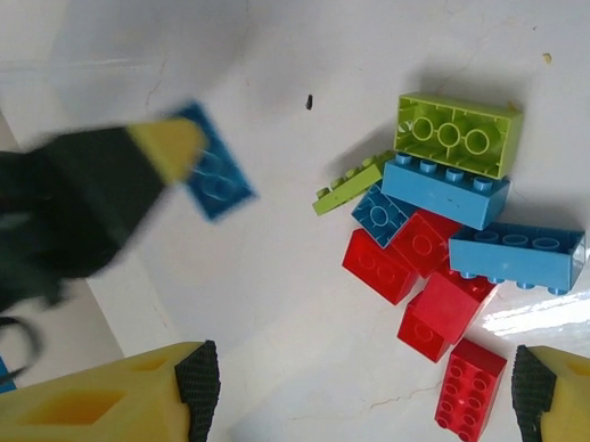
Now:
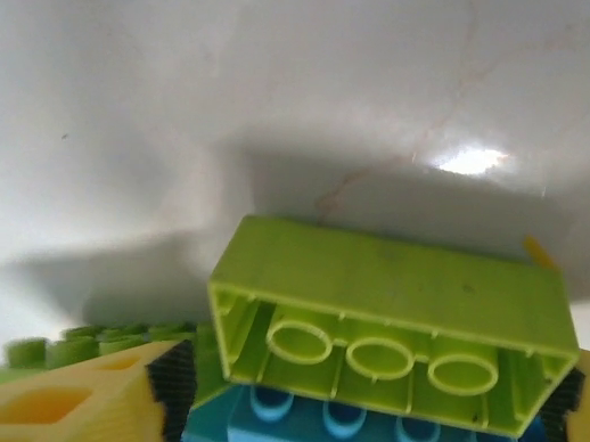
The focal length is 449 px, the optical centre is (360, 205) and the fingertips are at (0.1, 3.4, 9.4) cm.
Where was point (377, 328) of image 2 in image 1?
[445, 116]
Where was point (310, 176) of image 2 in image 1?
[434, 79]
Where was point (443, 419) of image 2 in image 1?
[468, 169]
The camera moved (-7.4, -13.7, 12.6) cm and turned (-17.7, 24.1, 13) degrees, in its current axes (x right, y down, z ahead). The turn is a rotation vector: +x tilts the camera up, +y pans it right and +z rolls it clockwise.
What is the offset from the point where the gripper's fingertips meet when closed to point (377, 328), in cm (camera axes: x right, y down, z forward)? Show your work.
In image 1: (445, 116)
Lens distortion: small
Corrected for the turn = (445, 116) rotated by (17.7, -24.1, -13) degrees = (208, -44)
Parallax in y = -44 - 328 = -372 px
Pixels from centre = -44 - 205 = -249 px
Depth = (focal length · move down - pixels from centre · move ahead) / parallax = (449 · (-13.7) - (-249) · 12.6) / (-372) = (-6151.3 - (-3137.4)) / (-372) = -3013.9 / (-372) = 8.1 cm
Right of the camera = (x - centre x) · depth / focal length = (377 - 360) · 8.1 / 449 = 0.3 cm
Down from the camera = (y - centre y) · depth / focal length = (328 - 205) · 8.1 / 449 = 2.2 cm
Offset = (right, down, depth) - fingertips = (0.3, 2.2, 8.1) - (0.1, 3.4, 9.4) = (0.2, -1.2, -1.3) cm
Would closing now pinch that exact spot? maybe
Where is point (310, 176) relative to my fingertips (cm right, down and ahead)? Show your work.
In image 1: (434, 79)
Lens distortion: small
Corrected for the turn = (434, 79) rotated by (17.7, -24.1, -13) degrees = (183, -93)
Parallax in y = -93 - 176 = -269 px
Pixels from centre = -93 - 205 = -298 px
Depth = (focal length · move down - pixels from centre · move ahead) / parallax = (449 · (-13.7) - (-298) · 12.6) / (-269) = (-6151.3 - (-3754.8)) / (-269) = -2396.5 / (-269) = 8.9 cm
Right of the camera = (x - centre x) · depth / focal length = (310 - 360) · 8.9 / 449 = -1.0 cm
Down from the camera = (y - centre y) · depth / focal length = (176 - 205) · 8.9 / 449 = -0.6 cm
Offset = (right, down, depth) - fingertips = (-1.0, -0.6, 8.9) - (0.1, 3.4, 9.4) = (-1.1, -4.0, -0.5) cm
Would closing now pinch that exact spot? no
